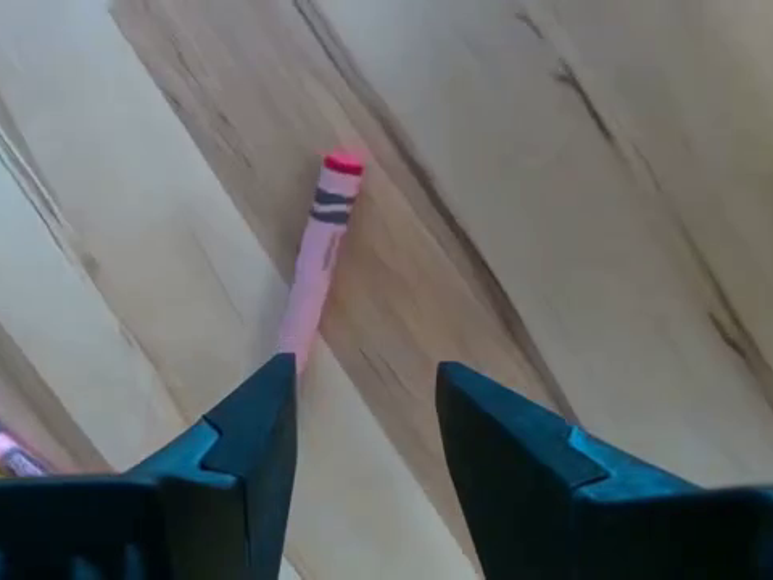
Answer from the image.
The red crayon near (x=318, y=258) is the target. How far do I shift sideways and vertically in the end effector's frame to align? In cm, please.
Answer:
1.4 cm to the left, 2.0 cm up
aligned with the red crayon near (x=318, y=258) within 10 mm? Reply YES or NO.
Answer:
NO
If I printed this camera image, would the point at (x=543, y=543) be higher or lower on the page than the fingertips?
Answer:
lower
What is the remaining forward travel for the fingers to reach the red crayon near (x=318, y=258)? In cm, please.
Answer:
2.0 cm
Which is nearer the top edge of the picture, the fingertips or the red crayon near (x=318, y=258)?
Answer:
the red crayon near (x=318, y=258)
